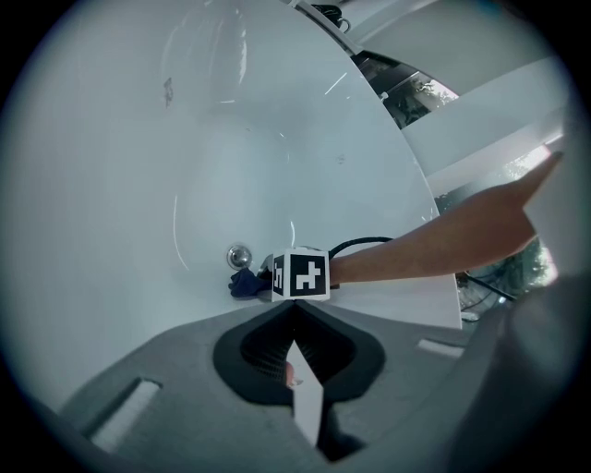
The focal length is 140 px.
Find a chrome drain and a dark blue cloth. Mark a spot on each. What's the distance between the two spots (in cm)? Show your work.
Chrome drain: at (239, 256), depth ≈ 36.8 cm
Dark blue cloth: at (246, 283), depth ≈ 29.0 cm
Difference in the image plane ≈ 6.5 cm
Depth difference = 36.8 - 29.0 = 7.8 cm
Distance = sqrt(difference in the image plane^2 + depth difference^2) = sqrt(6.5^2 + 7.8^2) = 10.2 cm
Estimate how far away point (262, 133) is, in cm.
55.0
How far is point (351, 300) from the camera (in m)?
0.316
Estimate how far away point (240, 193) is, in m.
0.423
